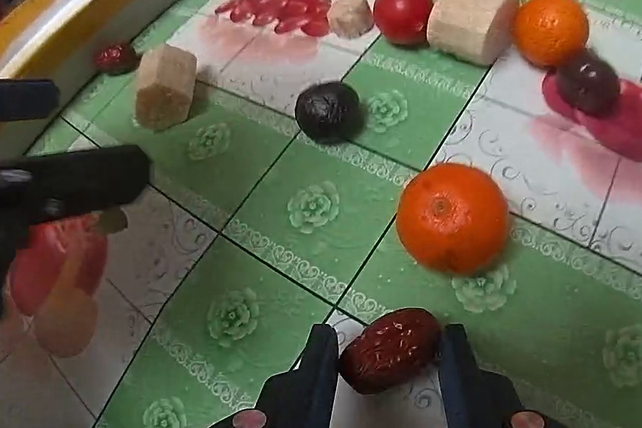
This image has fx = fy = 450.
1. What distance separates the date at column 392, row 349 from the camera?
a) 2 inches b) 5 inches c) 10 inches
b
